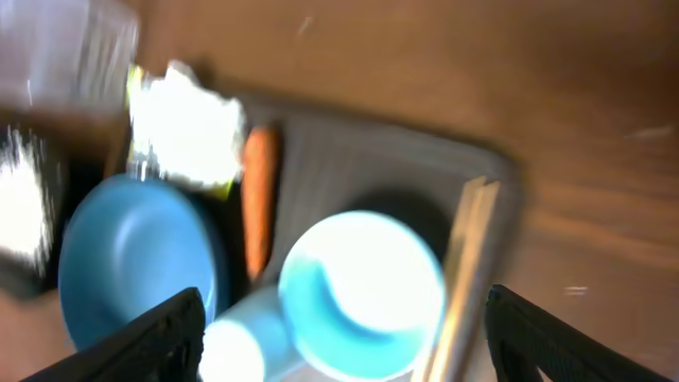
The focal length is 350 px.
Q: Does the silvery-white wrapper located at (187, 122) sit on the left-hand side of the gripper in this picture?
1. Yes
2. No
A: 1
Q: How long is a straight line from the fingertips to the light-blue cup located at (347, 317)?
1. 21.7 cm
2. 34.6 cm
3. 55.4 cm
4. 88.7 cm
A: 1
Q: How far in front of the tool tip does the silvery-white wrapper located at (187, 122) sit along the approach axis, ignoring sideways offset?
1. 26.2 cm
2. 16.9 cm
A: 1
